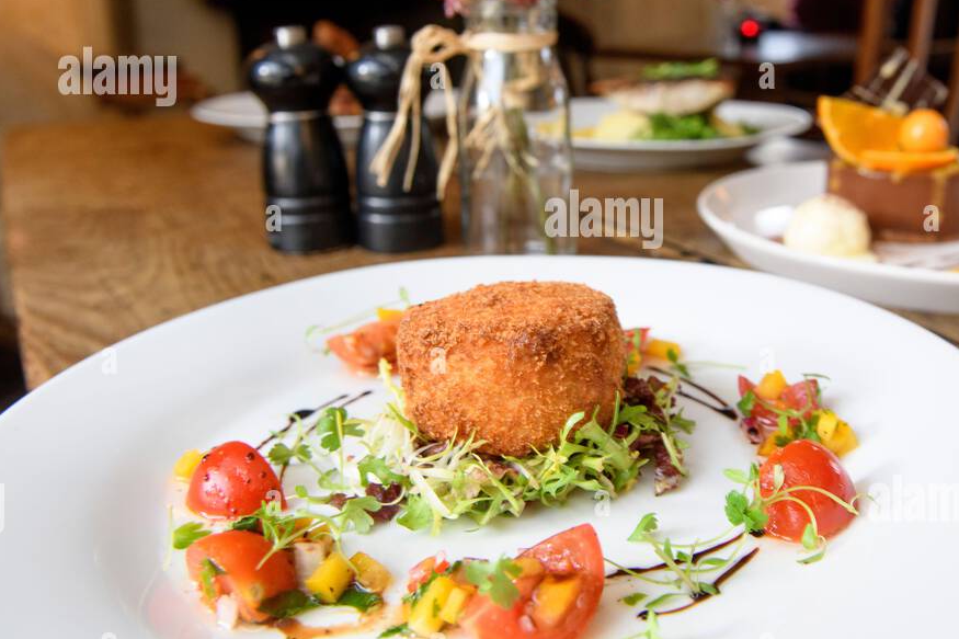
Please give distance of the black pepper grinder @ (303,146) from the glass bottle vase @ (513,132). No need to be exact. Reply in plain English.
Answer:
Roughly 4 inches in a straight line.
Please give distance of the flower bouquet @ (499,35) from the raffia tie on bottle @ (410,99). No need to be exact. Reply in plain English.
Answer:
Roughly 2 inches in a straight line.
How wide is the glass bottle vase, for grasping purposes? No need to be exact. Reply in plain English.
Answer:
I'd put it at 2 inches.
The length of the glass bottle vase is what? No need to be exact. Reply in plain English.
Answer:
I'd say 5 inches.
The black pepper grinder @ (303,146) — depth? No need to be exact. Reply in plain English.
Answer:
Estimated at 24 inches.
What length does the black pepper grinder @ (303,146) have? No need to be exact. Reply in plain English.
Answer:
My estimate is 5 inches.
